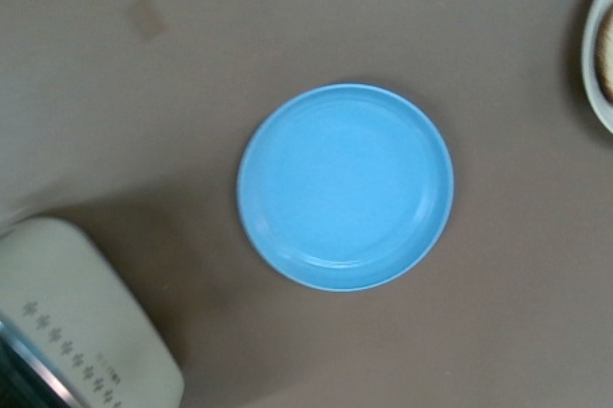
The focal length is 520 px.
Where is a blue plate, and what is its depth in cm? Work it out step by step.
Position in the image: (345, 179)
Edges: (270, 263), (421, 111)
Span in the image = √((421 − 270)² + (263 − 111)²) = 214 px
True span ≈ 19.8 cm
Distance = focal length × true span / span in the image = 520 × 19.8 / 214 = 48.1 cm
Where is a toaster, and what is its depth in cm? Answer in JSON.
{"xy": [22, 343], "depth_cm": 35.8}
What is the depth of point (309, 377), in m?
0.60
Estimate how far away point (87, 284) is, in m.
0.46
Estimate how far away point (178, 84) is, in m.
0.45
